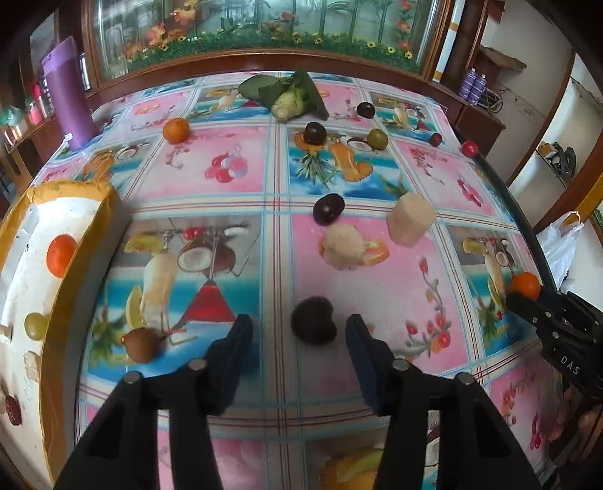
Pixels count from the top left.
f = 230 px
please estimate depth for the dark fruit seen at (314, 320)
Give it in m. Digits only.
0.114
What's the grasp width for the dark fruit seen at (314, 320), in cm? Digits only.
2.2
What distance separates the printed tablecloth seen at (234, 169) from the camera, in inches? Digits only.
7.7
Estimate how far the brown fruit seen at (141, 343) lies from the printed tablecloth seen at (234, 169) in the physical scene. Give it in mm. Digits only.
162
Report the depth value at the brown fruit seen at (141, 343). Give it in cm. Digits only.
9.6
